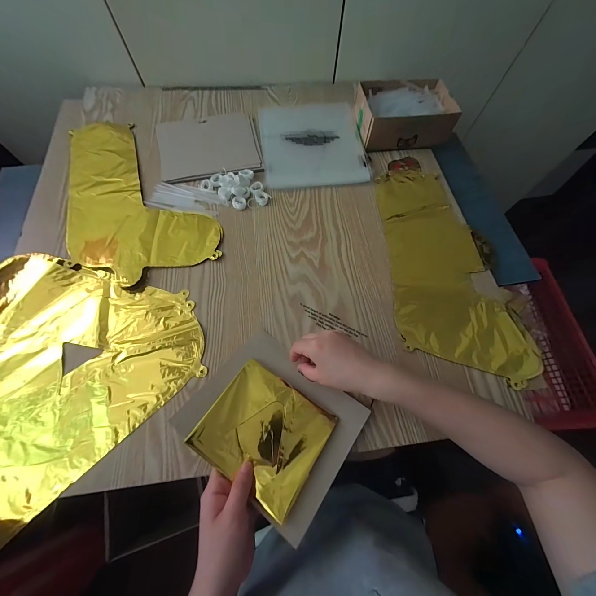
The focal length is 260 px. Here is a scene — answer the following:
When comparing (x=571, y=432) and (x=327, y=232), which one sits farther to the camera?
(x=571, y=432)

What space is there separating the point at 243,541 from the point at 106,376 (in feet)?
0.891

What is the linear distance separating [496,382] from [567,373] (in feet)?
2.017

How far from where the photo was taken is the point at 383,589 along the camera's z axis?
0.726ft

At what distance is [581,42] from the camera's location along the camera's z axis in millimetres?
875

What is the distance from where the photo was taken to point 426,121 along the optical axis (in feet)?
1.698

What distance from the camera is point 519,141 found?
1130 mm

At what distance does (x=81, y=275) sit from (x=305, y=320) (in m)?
0.377

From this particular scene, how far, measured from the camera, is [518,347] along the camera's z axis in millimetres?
385

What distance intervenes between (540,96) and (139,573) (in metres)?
2.501

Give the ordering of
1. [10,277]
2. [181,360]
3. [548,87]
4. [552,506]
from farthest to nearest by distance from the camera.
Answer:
[548,87], [10,277], [181,360], [552,506]

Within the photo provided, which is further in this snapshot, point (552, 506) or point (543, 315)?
point (543, 315)

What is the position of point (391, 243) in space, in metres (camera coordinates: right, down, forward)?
(0.170, -0.098, 0.467)

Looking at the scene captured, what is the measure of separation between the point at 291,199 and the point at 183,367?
0.355 meters

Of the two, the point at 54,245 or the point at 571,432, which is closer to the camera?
the point at 54,245

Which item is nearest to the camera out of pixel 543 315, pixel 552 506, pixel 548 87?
pixel 552 506

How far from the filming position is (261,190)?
501 millimetres

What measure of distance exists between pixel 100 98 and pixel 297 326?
2.364ft

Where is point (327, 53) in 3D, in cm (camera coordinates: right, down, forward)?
(7.1, -58.8, 61.9)

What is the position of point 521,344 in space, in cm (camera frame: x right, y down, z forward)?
(33.9, 7.1, 39.1)

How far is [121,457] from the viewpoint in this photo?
32.4 centimetres

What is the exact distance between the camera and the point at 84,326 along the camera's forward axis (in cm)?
39.4

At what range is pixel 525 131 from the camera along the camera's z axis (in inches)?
43.45
